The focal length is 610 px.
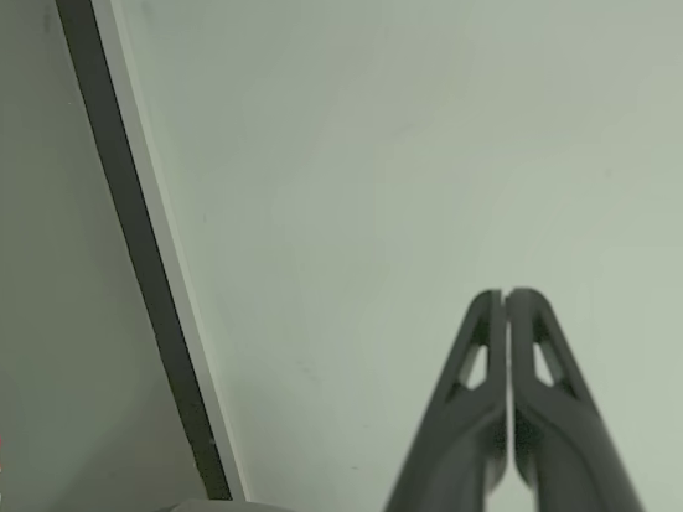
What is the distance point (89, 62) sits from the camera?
75.9 centimetres

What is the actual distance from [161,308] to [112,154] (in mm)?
218

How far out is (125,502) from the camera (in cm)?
87.4

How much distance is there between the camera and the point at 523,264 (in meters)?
0.742

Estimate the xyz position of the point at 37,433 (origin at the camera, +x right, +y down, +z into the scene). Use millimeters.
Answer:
(-316, 190, 731)

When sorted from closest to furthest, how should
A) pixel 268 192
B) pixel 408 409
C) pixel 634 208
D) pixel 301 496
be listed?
pixel 634 208 < pixel 268 192 < pixel 408 409 < pixel 301 496

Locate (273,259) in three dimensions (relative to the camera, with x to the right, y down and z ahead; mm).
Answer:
(-83, 5, 830)

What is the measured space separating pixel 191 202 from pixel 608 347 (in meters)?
0.572

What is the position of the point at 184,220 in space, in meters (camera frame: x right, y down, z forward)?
(-0.191, -0.046, 0.835)

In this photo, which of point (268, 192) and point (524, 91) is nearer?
point (524, 91)

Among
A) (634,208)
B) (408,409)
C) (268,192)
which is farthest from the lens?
(408,409)

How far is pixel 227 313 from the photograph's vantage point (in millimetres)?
889

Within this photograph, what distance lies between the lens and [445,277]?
2.548 ft

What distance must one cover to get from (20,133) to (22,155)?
23 millimetres

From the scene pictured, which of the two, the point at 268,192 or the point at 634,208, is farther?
the point at 268,192

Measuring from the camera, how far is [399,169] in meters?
0.728

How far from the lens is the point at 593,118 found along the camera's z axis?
63.9 centimetres

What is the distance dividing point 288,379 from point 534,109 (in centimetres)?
52.2

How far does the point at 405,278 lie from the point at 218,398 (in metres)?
0.362

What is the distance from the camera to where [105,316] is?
0.836m

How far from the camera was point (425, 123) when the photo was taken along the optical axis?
69.4 cm

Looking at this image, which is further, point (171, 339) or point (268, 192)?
point (171, 339)

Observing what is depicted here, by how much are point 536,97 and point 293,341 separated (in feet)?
1.545
